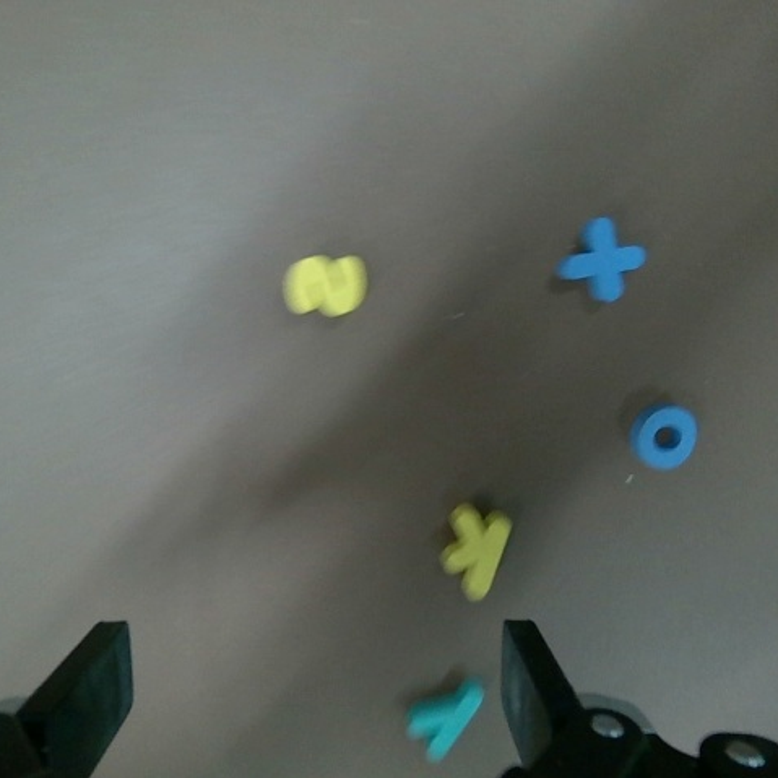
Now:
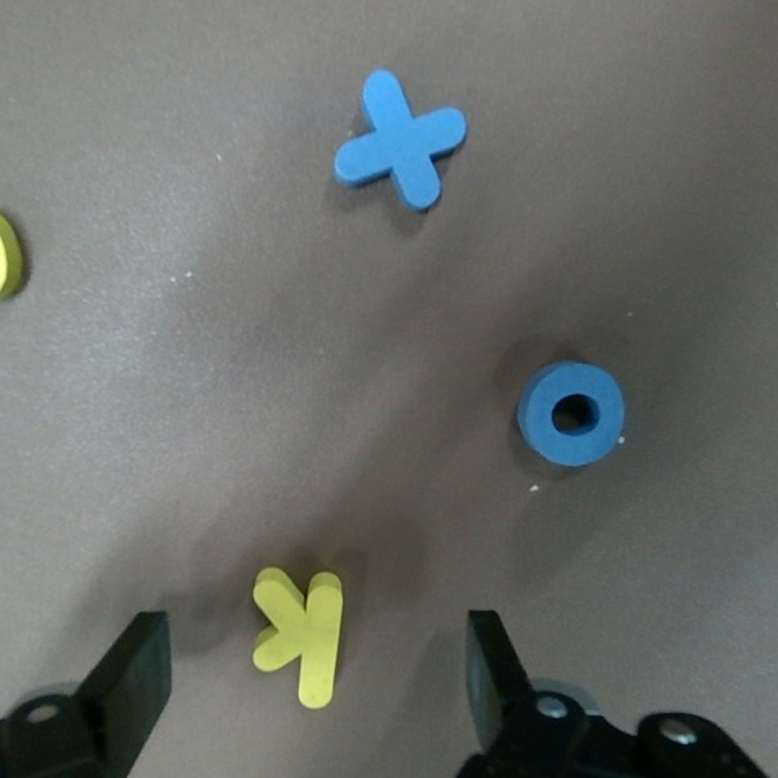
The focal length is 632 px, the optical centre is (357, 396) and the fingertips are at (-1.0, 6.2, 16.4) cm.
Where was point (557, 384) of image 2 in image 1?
[661, 418]
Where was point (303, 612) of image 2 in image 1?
[481, 537]
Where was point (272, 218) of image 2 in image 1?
[512, 289]
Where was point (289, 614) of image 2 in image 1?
[472, 538]
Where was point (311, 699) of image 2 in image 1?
[472, 595]
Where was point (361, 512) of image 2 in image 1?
[527, 476]
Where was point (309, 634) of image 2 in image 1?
[482, 552]
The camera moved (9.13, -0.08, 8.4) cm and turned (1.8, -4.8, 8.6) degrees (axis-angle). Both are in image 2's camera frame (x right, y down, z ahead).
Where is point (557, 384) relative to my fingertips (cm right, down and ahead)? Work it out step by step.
Match in image 1: (661, 418)
Lens distortion: small
With the camera's turn undone = (661, 418) rotated by (-1.8, 4.8, -8.6) degrees = (730, 387)
Shift in x = 730 - 557 = 173 px
Pixels from centre = 730 - 357 = 373 px
Depth = (focal length × move right - pixels from centre × move ahead) / shift = (632 × 9.13 - 373 × 8.4) / 173 = (5770.16 - 3133.2) / 173 = 2636.96 / 173 = 15.2 cm
Right of the camera = (x - centre x) × depth / focal length = (557 - 357) × 15.2 / 632 = 4.8 cm
Down from the camera = (y - centre y) × depth / focal length = (384 - 396) × 15.2 / 632 = -0.3 cm
Offset = (right, down, depth) - fingertips = (4.8, -0.3, 15.2) - (-1.0, 6.2, 16.4) = (5.8, -6.5, -1.2) cm
Would the fingertips close on that exact spot? no
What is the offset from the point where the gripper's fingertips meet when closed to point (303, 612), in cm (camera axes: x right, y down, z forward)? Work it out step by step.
Match in image 1: (481, 537)
Lens distortion: small
With the camera's turn undone = (481, 537) rotated by (-1.8, 4.8, -8.6) degrees = (560, 536)
Shift in x = 560 - 303 = 257 px
Pixels from centre = 560 - 357 = 203 px
Depth = (focal length × move right - pixels from centre × move ahead) / shift = (632 × 9.13 - 203 × 8.4) / 257 = (5770.16 - 1705.2) / 257 = 4064.96 / 257 = 15.8 cm
Right of the camera = (x - centre x) × depth / focal length = (303 - 357) × 15.8 / 632 = -1.4 cm
Down from the camera = (y - centre y) × depth / focal length = (612 - 396) × 15.8 / 632 = 5.4 cm
Offset = (right, down, depth) - fingertips = (-1.4, 5.4, 15.8) - (-1.0, 6.2, 16.4) = (-0.4, -0.8, -0.6) cm
Would the fingertips close on that exact spot? yes
